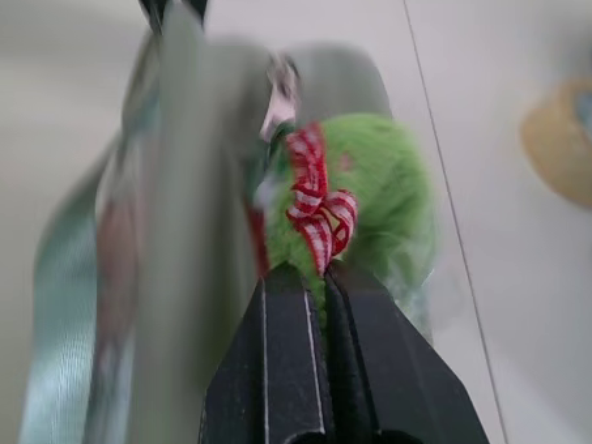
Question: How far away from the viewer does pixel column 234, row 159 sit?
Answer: Approximately 5.0 in.

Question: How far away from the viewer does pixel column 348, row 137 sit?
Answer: Approximately 4.6 in.

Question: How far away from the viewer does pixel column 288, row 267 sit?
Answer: Approximately 3.6 in.

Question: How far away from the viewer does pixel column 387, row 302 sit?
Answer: Approximately 2.9 in.

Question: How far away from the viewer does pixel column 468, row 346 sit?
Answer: Approximately 13.3 in.

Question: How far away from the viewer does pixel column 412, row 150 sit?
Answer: Approximately 4.7 in.

